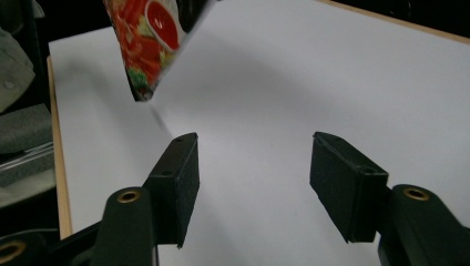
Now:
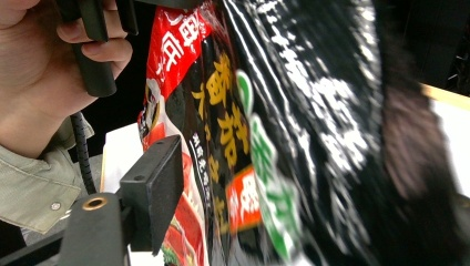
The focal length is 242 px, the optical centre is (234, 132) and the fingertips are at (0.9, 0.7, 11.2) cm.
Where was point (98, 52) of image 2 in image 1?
out of view
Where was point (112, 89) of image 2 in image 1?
out of view
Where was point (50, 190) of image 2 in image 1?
[3, 61]
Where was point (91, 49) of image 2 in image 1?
out of view
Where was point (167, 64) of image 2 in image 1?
out of view
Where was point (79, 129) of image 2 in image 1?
[28, 6]
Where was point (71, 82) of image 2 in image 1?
out of view
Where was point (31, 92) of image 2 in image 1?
out of view
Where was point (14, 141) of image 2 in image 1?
out of view
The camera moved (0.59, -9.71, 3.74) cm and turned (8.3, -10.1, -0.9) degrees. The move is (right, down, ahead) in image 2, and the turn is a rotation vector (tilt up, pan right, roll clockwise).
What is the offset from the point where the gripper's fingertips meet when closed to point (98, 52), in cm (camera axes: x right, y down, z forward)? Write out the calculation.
In image 1: out of view, so can't triangulate
Estimated depth ≈ 18.6 cm
Right of the camera ≈ -10.6 cm
Down from the camera ≈ -6.2 cm
From the fingertips = (right, down, depth) − fingertips = (-10.6, -6.2, 18.6) − (0.9, 0.7, 11.2) = (-11.5, -6.9, 7.4) cm
Between the fingers? no
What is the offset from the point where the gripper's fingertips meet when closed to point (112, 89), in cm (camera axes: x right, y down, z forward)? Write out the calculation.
In image 1: out of view, so can't triangulate
Estimated depth ≈ 22.0 cm
Right of the camera = (x − centre x) × depth / focal length = (112 − 234) × 22.0 / 242 = -11.1 cm
Down from the camera = (y − centre y) × depth / focal length = (89 − 132) × 22.0 / 242 = -3.9 cm
From the fingertips = (right, down, depth) − fingertips = (-11.1, -3.9, 22.0) − (0.9, 0.7, 11.2) = (-12.0, -4.6, 10.8) cm
Between the fingers? no
